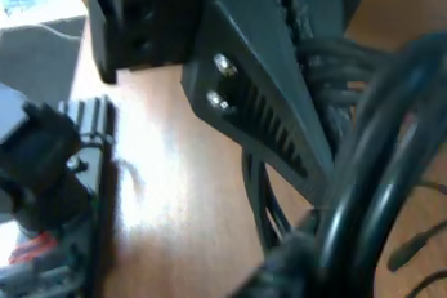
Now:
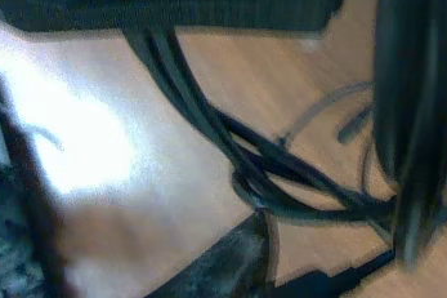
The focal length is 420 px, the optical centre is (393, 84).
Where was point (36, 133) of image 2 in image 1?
[127, 172]
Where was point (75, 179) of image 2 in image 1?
[142, 222]
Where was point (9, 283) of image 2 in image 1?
out of view
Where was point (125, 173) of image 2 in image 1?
[184, 232]
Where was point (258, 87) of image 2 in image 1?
hidden
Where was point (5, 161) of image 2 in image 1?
[95, 192]
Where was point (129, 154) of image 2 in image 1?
[194, 214]
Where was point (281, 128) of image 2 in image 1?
hidden
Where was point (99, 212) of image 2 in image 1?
[150, 263]
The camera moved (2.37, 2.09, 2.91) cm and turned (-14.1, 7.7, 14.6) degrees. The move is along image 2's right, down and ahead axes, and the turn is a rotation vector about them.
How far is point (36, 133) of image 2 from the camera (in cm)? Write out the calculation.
In image 1: (127, 172)
Lens distortion: too large to triangulate
Depth: about 49.4 cm
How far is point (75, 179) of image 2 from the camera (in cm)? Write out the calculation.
In image 1: (142, 222)
Lens distortion: too large to triangulate
Depth: about 46.1 cm
